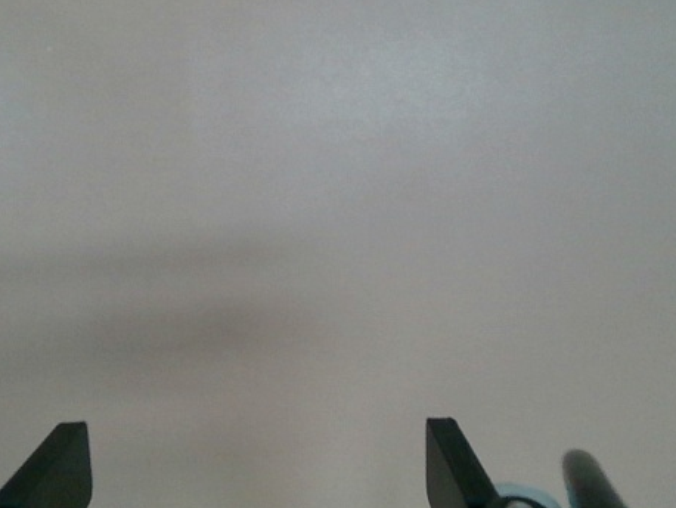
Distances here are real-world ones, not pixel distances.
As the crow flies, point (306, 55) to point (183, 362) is 38.4 centimetres.
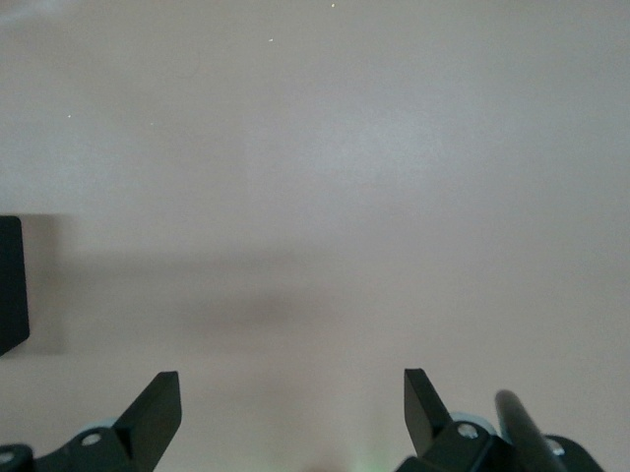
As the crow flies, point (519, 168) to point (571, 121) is 11.3 centimetres.
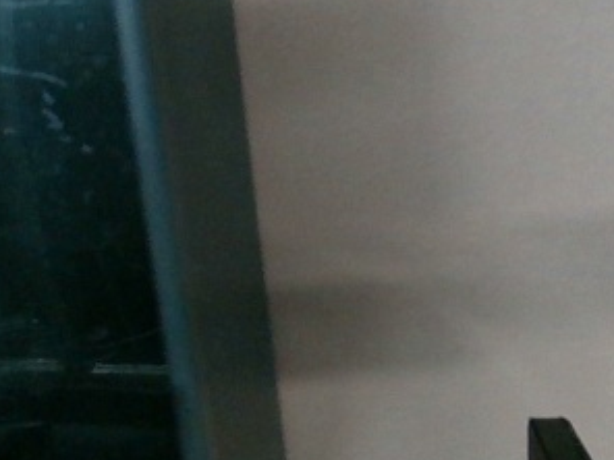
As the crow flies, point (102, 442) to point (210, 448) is 14.4 centimetres.
